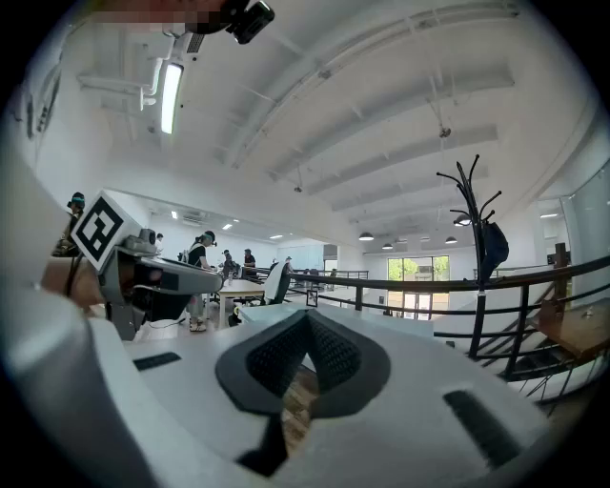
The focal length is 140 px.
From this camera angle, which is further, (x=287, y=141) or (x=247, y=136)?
(x=287, y=141)

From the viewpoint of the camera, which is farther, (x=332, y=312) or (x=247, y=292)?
(x=247, y=292)

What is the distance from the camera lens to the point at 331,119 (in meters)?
2.248

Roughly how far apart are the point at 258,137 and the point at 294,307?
9.779 ft

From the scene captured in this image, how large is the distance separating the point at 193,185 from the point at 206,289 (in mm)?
3915

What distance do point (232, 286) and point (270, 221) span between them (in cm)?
253.3

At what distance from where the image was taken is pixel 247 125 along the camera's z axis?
85.59 inches

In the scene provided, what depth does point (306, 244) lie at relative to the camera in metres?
7.024

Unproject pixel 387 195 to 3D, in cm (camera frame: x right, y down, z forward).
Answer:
(269.5, -143.4, 437.3)

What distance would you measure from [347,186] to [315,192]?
3.616 feet

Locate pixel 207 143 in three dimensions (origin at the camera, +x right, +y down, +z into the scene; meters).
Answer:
(-2.318, -2.197, 2.553)

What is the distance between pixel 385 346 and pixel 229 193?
13.271ft

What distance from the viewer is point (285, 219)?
14.624ft

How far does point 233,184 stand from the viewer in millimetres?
3422

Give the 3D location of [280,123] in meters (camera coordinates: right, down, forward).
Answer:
(-0.520, -2.225, 2.314)

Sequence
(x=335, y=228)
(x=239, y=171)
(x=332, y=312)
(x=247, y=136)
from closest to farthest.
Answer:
(x=332, y=312) < (x=247, y=136) < (x=239, y=171) < (x=335, y=228)

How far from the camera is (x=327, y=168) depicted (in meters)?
3.756

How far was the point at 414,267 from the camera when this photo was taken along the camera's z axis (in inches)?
234.58

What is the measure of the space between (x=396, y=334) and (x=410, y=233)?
690.5 centimetres

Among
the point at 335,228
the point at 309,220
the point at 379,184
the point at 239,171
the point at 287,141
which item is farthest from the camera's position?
the point at 335,228

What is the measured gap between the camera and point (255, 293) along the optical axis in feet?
5.761

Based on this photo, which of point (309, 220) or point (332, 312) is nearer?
point (332, 312)

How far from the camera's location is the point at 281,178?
13.524ft
